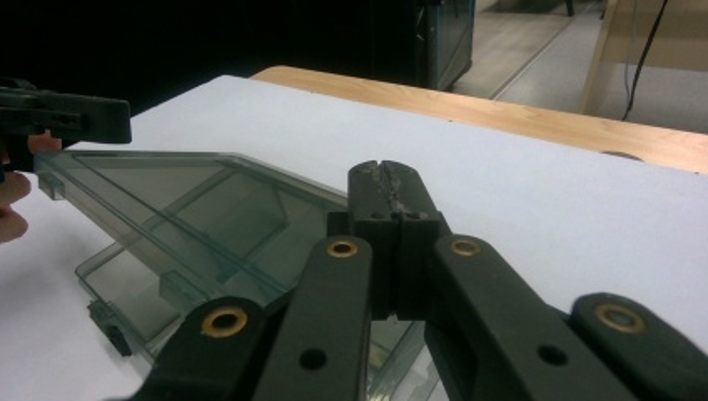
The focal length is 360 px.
depth of the spot at pixel (441, 45)
Measure in meters. Roughly is fine.
1.7 metres
Tell me the distance from the viewpoint to the spot at pixel (635, 279). Measure in meters. Roughly is fine.
0.2 metres
Give the depth of the spot at pixel (513, 62) relative to the camera. Measure in meters. Roughly is fine.
2.2 metres
